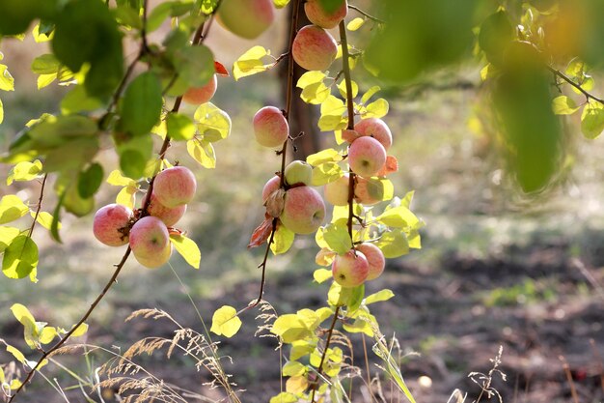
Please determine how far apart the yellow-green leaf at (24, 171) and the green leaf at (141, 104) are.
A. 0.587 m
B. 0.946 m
A.
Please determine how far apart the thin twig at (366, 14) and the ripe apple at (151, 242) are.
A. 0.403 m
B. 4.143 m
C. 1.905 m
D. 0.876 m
A.
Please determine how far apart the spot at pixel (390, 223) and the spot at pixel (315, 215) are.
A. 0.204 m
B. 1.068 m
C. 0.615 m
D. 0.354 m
A.
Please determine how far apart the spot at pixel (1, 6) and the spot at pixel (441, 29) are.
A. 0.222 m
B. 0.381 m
B.
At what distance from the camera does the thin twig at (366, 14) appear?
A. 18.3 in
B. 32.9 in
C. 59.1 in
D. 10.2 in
C.
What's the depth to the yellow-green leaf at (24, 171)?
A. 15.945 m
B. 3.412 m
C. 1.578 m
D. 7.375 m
C.
